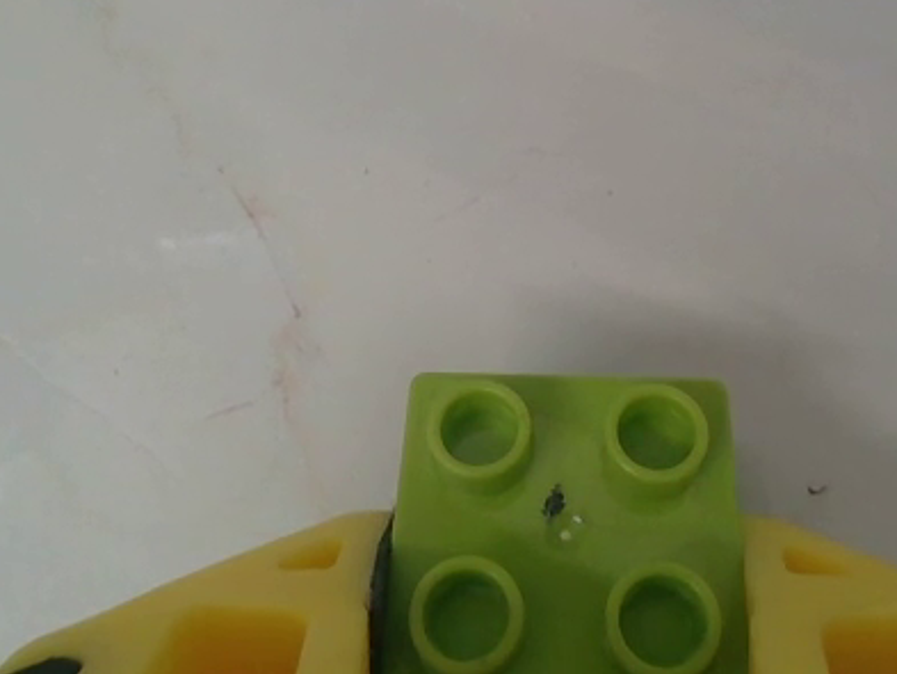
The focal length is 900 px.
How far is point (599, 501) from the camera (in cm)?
8.0
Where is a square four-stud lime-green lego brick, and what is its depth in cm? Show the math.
Position in the image: (569, 540)
Opposite edges: (390, 549), (742, 558)
Size in pixels = sqrt((742 - 390)^2 + (558 - 549)^2) = 352 px
True size: about 3.1 cm
Distance from the camera = focal length * true size / size in pixels = 900 * 3.1 / 352 = 7.9 cm
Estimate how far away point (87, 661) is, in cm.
6.3
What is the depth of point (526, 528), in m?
0.079
